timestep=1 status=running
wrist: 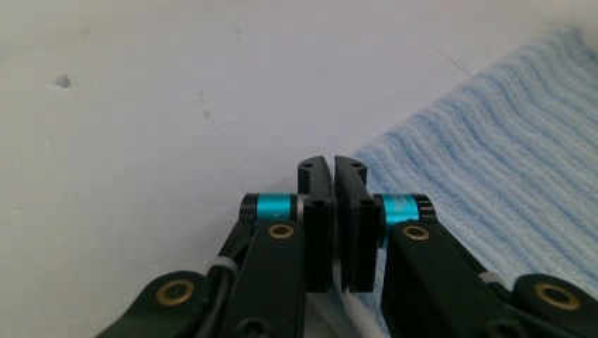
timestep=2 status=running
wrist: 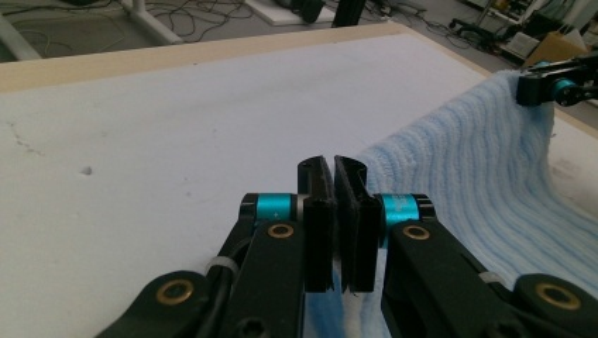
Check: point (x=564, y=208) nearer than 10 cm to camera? no
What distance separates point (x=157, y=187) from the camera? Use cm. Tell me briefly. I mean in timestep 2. That's 18.1 cm.
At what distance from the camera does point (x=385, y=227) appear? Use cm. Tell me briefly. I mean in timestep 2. 7.7 cm from the camera.
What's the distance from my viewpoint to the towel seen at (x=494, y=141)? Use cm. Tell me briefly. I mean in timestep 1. Around 15.2 cm.
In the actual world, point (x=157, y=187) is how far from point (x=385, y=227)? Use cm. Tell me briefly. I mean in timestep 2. Looks like 14.8 cm.
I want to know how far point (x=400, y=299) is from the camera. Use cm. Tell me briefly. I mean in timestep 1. It's about 6.8 cm away.
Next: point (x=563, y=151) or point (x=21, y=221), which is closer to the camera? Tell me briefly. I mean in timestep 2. It looks like point (x=21, y=221) is nearer.
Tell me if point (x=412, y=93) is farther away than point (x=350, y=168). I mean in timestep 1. yes
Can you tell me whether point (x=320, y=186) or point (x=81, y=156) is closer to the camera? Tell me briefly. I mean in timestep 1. Point (x=320, y=186) is the nearer one.
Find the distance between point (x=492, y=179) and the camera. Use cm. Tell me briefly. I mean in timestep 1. It's 13.0 cm away.
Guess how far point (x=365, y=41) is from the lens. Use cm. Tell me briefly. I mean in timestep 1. The camera is 18.3 cm from point (x=365, y=41).
